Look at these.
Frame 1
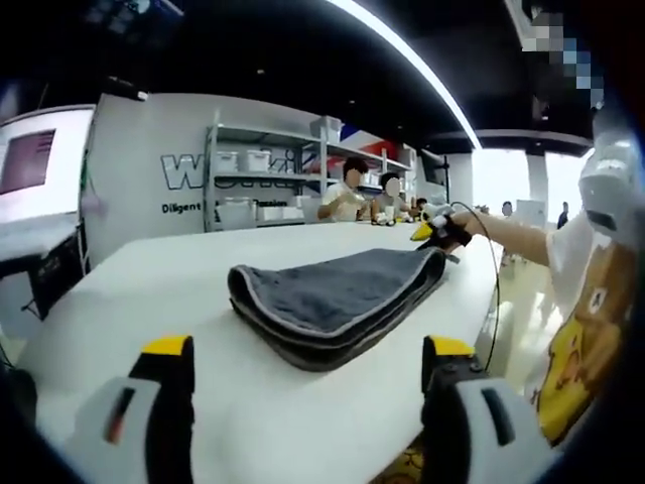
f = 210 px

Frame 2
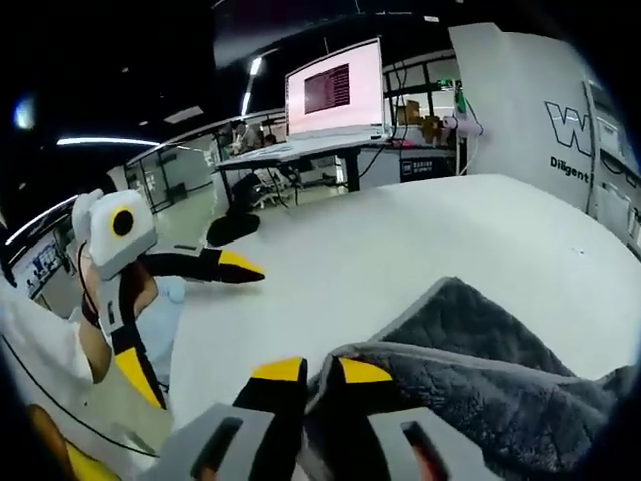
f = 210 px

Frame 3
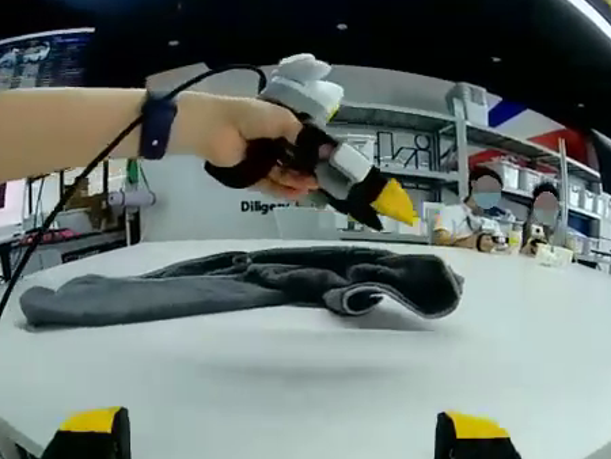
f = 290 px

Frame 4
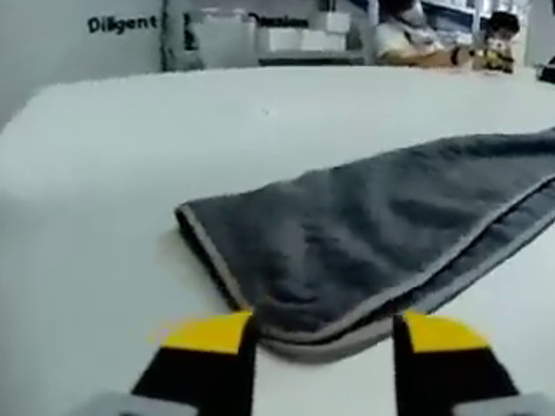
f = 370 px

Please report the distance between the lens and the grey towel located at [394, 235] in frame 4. About 25.6 centimeters
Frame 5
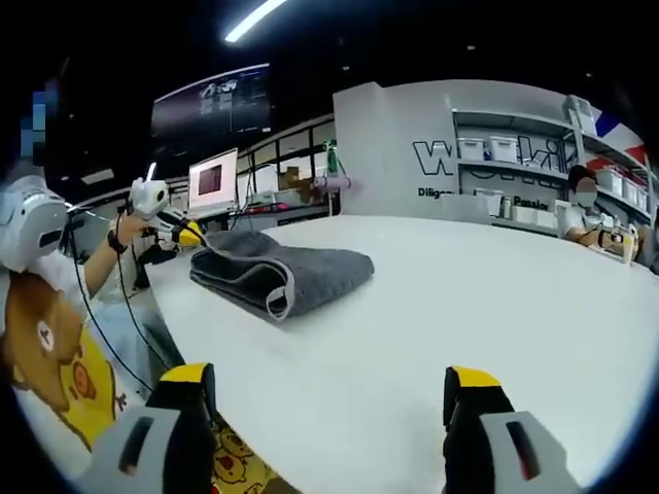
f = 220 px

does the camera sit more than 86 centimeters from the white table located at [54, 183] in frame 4 No
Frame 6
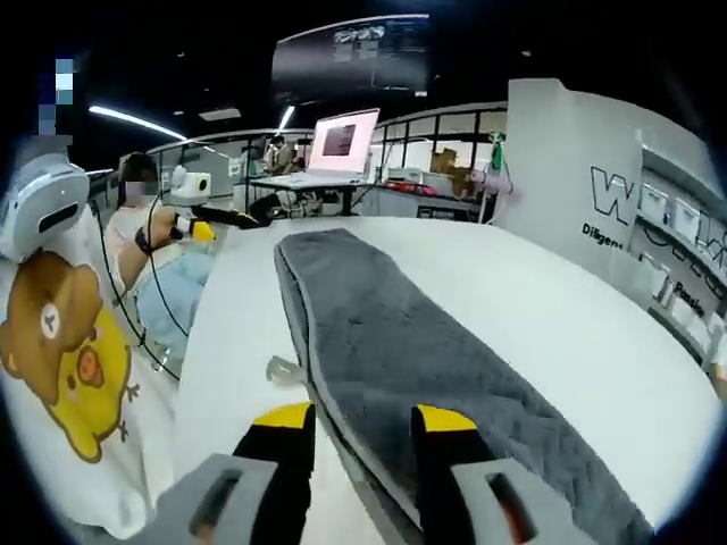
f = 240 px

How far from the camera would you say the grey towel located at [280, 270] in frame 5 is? About 22.6 centimeters
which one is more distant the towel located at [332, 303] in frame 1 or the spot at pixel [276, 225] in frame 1 The spot at pixel [276, 225] in frame 1
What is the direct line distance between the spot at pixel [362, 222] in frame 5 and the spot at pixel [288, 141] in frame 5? About 406.8 centimeters
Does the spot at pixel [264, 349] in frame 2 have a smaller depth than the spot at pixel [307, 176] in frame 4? Yes
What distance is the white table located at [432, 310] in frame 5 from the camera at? About 24.2 centimeters
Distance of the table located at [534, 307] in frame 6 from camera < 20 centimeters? No
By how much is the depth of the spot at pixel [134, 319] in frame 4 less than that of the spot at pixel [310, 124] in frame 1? 286.2 centimeters
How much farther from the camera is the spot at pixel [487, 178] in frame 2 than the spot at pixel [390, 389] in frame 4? 44.6 centimeters
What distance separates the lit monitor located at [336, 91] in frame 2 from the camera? About 37.9 centimeters
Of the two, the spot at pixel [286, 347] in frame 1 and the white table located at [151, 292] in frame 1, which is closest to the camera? The spot at pixel [286, 347] in frame 1
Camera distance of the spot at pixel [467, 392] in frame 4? About 7.0 centimeters
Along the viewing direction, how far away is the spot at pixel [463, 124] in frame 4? About 60.3 centimeters
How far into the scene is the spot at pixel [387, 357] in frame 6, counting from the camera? About 20.2 centimeters
